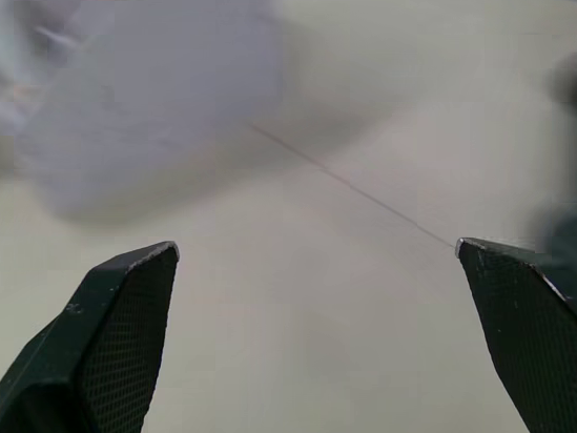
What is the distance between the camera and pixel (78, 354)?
0.057m
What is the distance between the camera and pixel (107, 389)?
0.062m
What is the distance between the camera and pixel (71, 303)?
0.066m
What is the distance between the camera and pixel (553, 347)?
0.067m
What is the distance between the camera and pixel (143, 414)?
0.076m
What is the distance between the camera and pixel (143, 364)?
0.076m
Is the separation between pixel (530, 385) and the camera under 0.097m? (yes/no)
yes
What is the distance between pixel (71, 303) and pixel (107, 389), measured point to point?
0.015m
